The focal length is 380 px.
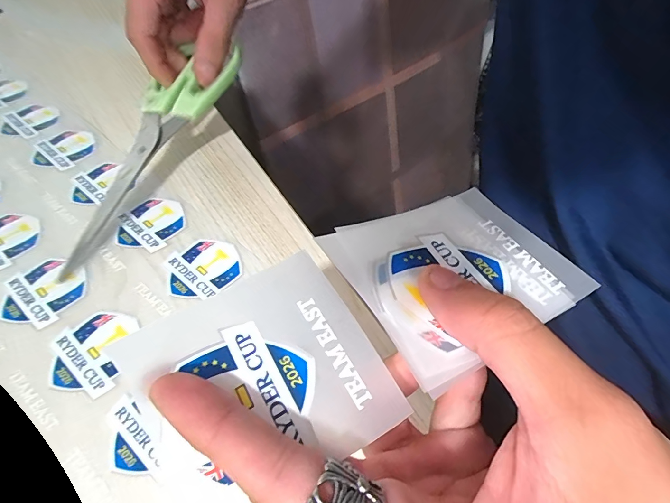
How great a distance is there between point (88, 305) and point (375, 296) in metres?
0.18

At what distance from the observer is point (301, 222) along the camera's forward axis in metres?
0.25

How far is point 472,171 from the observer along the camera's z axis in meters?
1.11

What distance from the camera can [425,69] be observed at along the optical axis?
0.80m

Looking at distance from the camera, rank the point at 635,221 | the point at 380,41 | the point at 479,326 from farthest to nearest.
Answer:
1. the point at 380,41
2. the point at 635,221
3. the point at 479,326

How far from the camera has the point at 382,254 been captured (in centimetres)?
14.0

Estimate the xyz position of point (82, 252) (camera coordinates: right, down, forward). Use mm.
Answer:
(-155, 1, 234)

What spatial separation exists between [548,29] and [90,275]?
11.92 inches

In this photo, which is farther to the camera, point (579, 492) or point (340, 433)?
point (340, 433)

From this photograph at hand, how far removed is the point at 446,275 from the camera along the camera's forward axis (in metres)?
0.12

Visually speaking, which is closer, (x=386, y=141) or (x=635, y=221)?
(x=635, y=221)

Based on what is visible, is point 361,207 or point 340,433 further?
point 361,207

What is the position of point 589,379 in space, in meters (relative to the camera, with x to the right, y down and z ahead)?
(0.064, 0.032, 0.096)

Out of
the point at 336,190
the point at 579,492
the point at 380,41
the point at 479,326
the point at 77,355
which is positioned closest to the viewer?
the point at 579,492

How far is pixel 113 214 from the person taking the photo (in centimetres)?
25.1

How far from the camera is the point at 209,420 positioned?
9.8 centimetres

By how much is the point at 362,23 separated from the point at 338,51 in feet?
0.21

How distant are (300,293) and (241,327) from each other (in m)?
0.02

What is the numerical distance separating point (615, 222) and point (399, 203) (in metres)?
0.68

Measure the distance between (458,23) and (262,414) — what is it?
911 millimetres

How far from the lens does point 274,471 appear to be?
9.1cm

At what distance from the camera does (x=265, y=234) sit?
24.9 cm

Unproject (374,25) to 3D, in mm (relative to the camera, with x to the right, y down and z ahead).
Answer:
(70, -399, 673)
